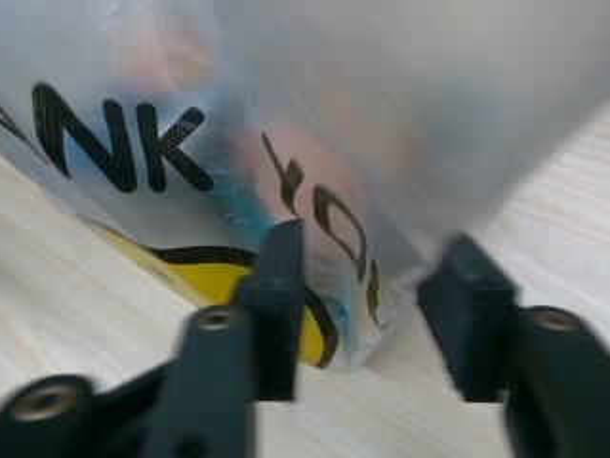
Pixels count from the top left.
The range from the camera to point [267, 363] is 81 millimeters.
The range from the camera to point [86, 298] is 262 millimeters.
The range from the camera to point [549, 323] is 69 millimeters.
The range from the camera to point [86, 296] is 263 millimeters.
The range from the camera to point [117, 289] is 260 millimeters.
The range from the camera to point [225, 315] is 74 millimeters.
